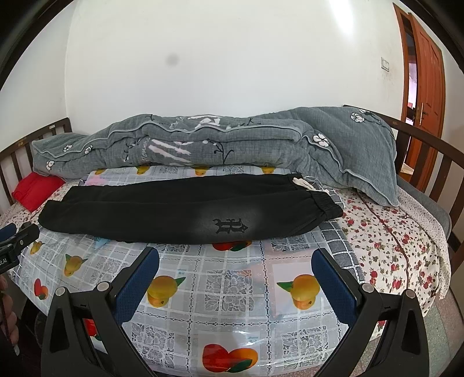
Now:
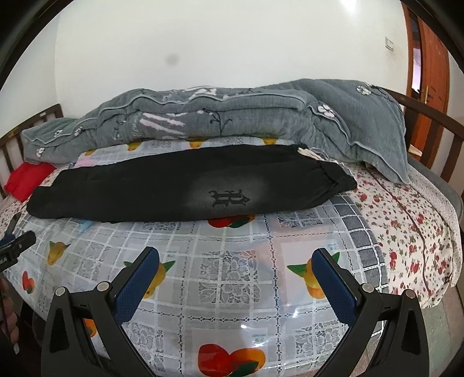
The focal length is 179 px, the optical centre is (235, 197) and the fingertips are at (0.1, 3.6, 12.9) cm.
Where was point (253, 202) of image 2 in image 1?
[250, 229]
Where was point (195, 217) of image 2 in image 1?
[201, 241]
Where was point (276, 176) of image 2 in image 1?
[271, 206]
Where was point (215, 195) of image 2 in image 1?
[218, 223]
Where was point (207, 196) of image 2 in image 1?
[212, 223]
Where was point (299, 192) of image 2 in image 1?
[290, 221]
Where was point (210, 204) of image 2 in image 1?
[214, 231]
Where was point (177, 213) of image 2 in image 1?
[184, 237]
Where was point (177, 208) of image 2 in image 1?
[185, 233]
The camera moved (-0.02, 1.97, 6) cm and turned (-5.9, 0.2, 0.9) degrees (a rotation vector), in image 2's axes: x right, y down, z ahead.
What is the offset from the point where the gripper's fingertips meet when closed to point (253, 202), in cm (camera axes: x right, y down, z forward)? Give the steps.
Match in image 1: (250, 229)
Lens distortion: small
With the camera's turn undone = (250, 229) rotated by (5.9, -0.2, -0.9) degrees = (250, 210)
Shift in y = 210 - 202 = 8 px, too small to triangulate
Depth by eye ~ 30.7 cm
Right of the camera = (x - centre x) * depth / focal length = (253 - 235) * 30.7 / 179 = 3.1 cm
Down from the camera = (y - centre y) * depth / focal length = (202 - 197) * 30.7 / 179 = 0.9 cm
Offset = (right, down, depth) - fingertips = (3.1, 0.9, 30.7) - (0.1, 3.6, 12.9) = (3.0, -2.7, 17.8) cm
Would closing now pinch that exact spot? no
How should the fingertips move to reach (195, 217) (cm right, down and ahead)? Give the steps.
Match in image 1: (201, 241)
Lens distortion: small
With the camera's turn undone = (201, 241) rotated by (5.9, -0.2, -0.9) degrees = (202, 222)
Shift in x = 202 - 195 = 7 px, too small to triangulate
Depth by eye ~ 29.7 cm
Right of the camera = (x - centre x) * depth / focal length = (195 - 235) * 29.7 / 179 = -6.6 cm
Down from the camera = (y - centre y) * depth / focal length = (217 - 197) * 29.7 / 179 = 3.3 cm
Offset = (right, down, depth) - fingertips = (-6.6, 3.3, 29.7) - (0.1, 3.6, 12.9) = (-6.7, -0.3, 16.8) cm
Would closing now pinch that exact spot? no
